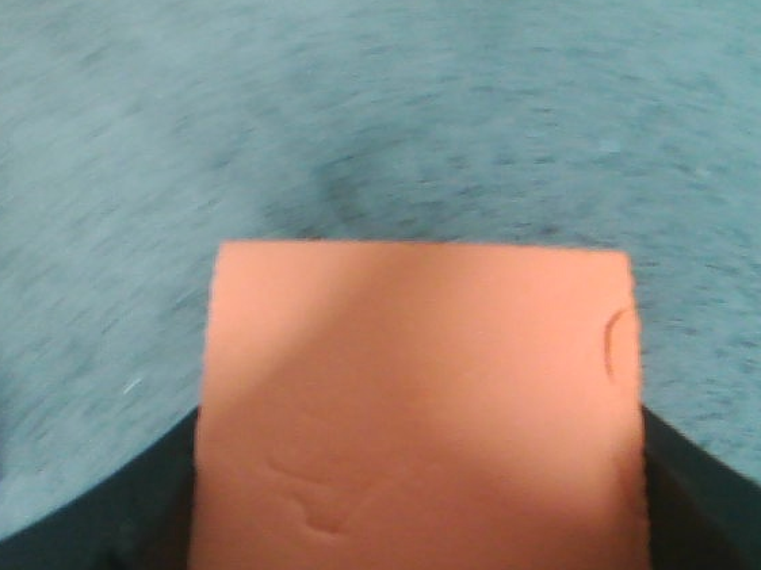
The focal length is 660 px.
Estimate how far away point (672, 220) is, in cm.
22.2
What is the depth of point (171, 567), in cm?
8.1
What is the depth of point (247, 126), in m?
0.23
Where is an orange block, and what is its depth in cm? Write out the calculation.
Pixel: (419, 448)
Endpoints: (197, 438), (642, 438)
Span in pixels = 642 − 197 = 445 px
Actual span ≈ 6.0 cm
Depth = focal length × actual span / span in pixels = 660 × 6.0 / 445 = 8.9 cm
